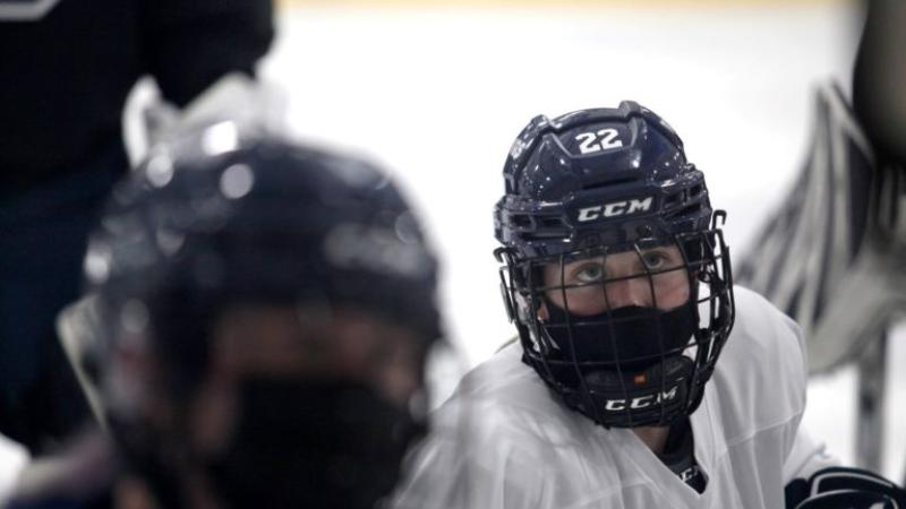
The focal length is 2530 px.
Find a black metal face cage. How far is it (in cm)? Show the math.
Pixel: (620, 379)
Opposite edges: (520, 341), (731, 325)
Size in pixels = √((731 - 520)² + (341 - 325)²) = 212 px
Real size ≈ 20.9 cm
Distance from the camera = focal length · real size / size in pixels = 2530 · 20.9 / 212 = 249.4 cm
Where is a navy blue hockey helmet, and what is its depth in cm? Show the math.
Pixel: (600, 223)
Opposite edges: (578, 112), (650, 424)
Size in pixels = √((650 - 578)² + (424 - 112)²) = 320 px
Real size ≈ 31.8 cm
Distance from the camera = focal length · real size / size in pixels = 2530 · 31.8 / 320 = 251.4 cm
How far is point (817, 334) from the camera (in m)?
3.544
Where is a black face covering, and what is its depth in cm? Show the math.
Pixel: (622, 335)
Opposite edges: (550, 336), (693, 333)
Size in pixels = √((693 - 550)² + (336 - 333)²) = 143 px
Real size ≈ 14.0 cm
Distance from the camera = focal length · real size / size in pixels = 2530 · 14.0 / 143 = 247.7 cm
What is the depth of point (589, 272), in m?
2.509
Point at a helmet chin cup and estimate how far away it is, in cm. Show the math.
Pixel: (637, 394)
Opposite edges: (567, 404), (693, 385)
Size in pixels = √((693 - 567)² + (404 - 385)²) = 127 px
Real size ≈ 12.4 cm
Distance from the camera = focal length · real size / size in pixels = 2530 · 12.4 / 127 = 247.0 cm
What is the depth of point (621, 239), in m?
2.498
